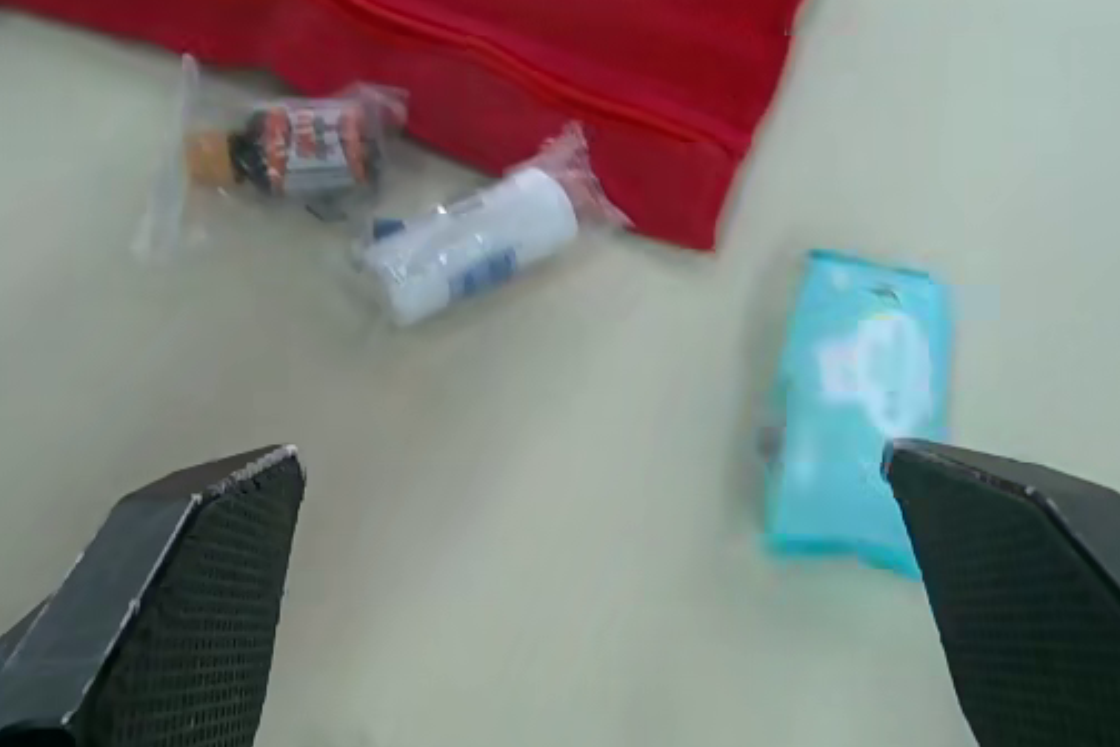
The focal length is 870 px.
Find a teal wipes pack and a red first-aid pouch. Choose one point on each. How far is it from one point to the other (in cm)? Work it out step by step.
Teal wipes pack: pixel (865, 370), depth ≈ 23.6 cm
Red first-aid pouch: pixel (627, 14), depth ≈ 32.1 cm
Gap across the image ≈ 14.8 cm
Depth gap = 32.1 - 23.6 = 8.5 cm
Total distance = sqrt(gap across the image^2 + depth gap^2) = sqrt(14.8^2 + 8.5^2) = 17.1 cm
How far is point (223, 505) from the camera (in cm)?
7.8
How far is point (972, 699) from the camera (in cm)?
8.5
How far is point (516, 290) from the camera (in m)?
0.271
